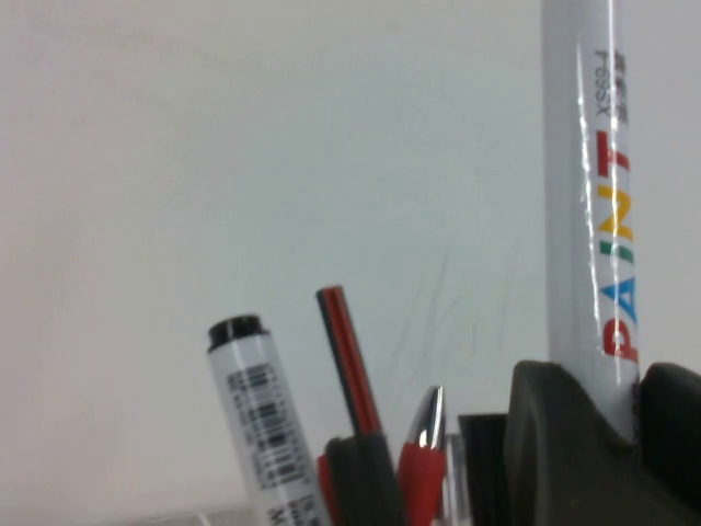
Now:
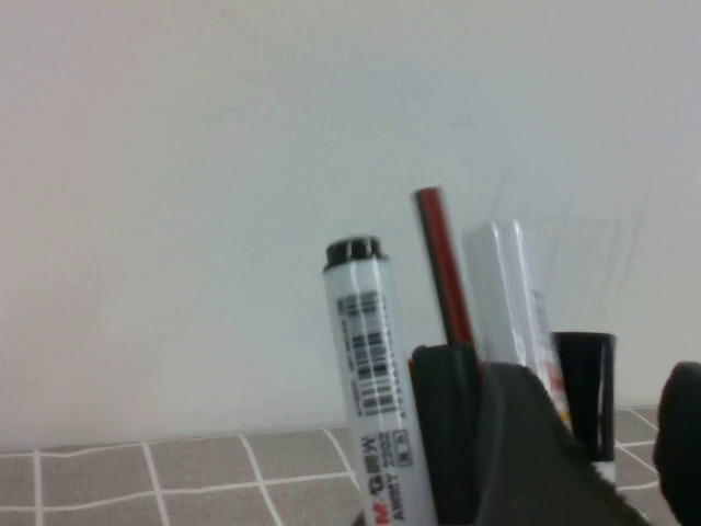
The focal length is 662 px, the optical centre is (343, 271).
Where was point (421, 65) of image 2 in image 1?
[363, 144]
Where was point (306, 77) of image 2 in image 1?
[252, 160]
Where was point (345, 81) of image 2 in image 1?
[291, 163]
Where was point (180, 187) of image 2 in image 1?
[130, 272]
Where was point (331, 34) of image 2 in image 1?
[274, 120]
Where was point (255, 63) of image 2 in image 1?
[202, 150]
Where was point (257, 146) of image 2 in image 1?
[207, 228]
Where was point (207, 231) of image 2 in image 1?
[159, 313]
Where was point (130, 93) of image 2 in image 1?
[78, 185]
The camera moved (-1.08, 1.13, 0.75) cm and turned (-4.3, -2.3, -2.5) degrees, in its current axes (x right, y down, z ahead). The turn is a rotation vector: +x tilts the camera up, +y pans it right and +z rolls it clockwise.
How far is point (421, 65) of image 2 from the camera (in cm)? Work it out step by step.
Same point in image 1: (363, 144)
Lens distortion: small
Corrected for the turn = (363, 144) rotated by (4.3, 2.3, 2.5) degrees = (397, 93)
Parallax in y = 93 − 65 = 28 px
Pixels from centre = 93 − 271 = -178 px
Depth = (focal length × move down − pixels from centre × move ahead) / parallax = (662 × 1.13 − (-178) × 0.75) / 28 = (748.06 − (-133.5)) / 28 = 881.56 / 28 = 31.5 cm
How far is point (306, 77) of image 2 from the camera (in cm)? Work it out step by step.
Same point in image 1: (252, 160)
Lens distortion: small
Corrected for the turn = (252, 160) rotated by (4.3, 2.3, 2.5) degrees = (284, 105)
Parallax in y = 105 − 77 = 28 px
Pixels from centre = 105 − 271 = -166 px
Depth = (focal length × move down − pixels from centre × move ahead) / parallax = (662 × 1.13 − (-166) × 0.75) / 28 = (748.06 − (-124.5)) / 28 = 872.56 / 28 = 31.2 cm
